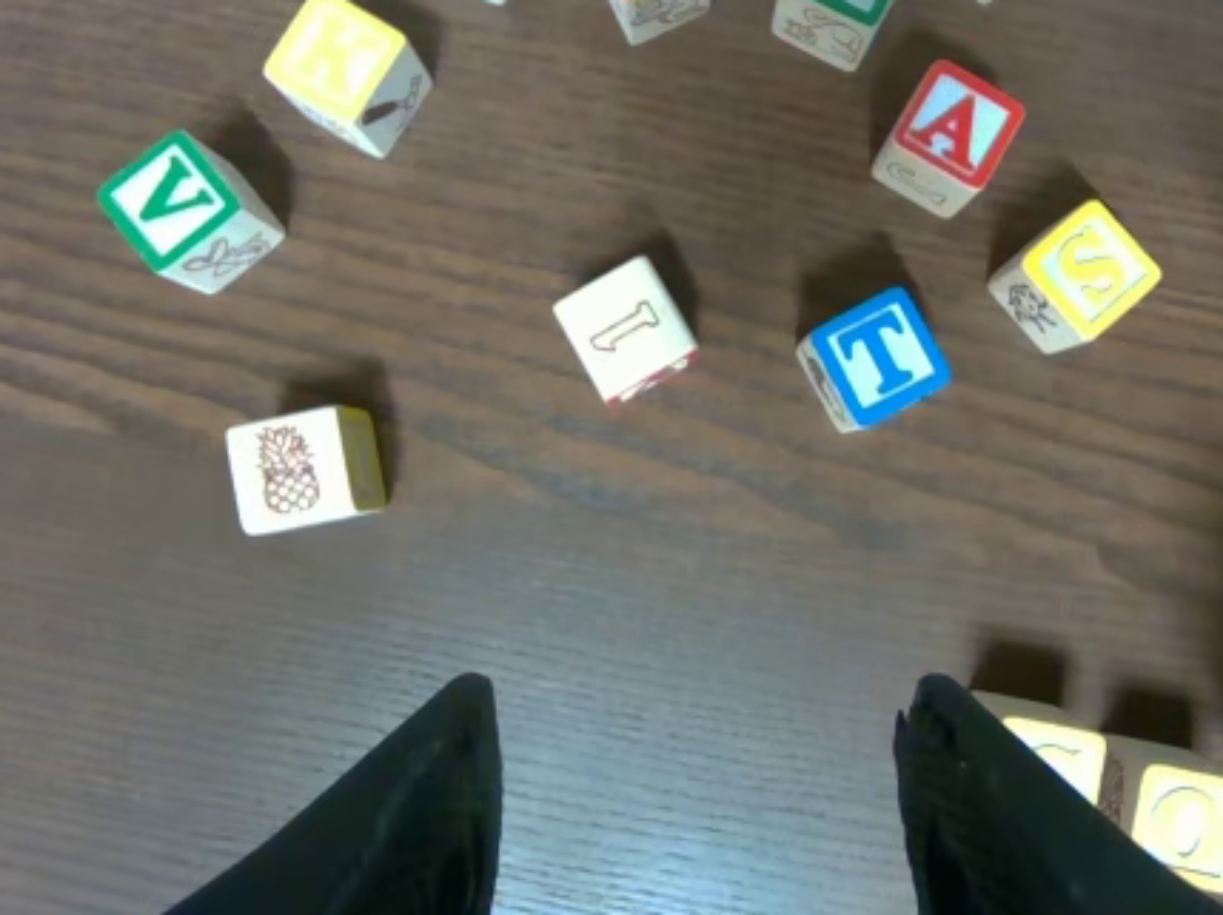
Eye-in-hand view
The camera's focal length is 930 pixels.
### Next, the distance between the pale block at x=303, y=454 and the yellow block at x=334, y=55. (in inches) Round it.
4 inches

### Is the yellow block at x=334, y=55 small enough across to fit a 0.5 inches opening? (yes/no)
No

